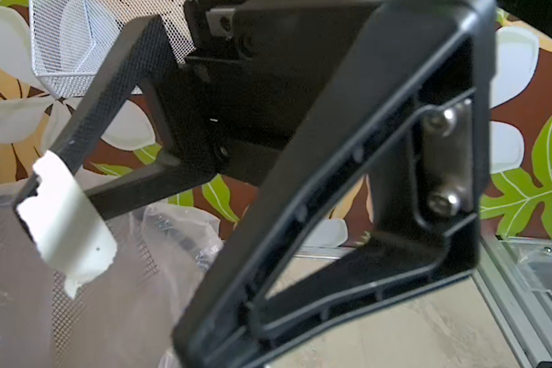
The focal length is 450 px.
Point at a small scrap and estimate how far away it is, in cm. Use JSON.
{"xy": [66, 229], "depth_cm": 13.3}
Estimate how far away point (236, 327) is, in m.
0.08
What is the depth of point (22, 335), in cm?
31.2
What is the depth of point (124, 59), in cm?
15.0
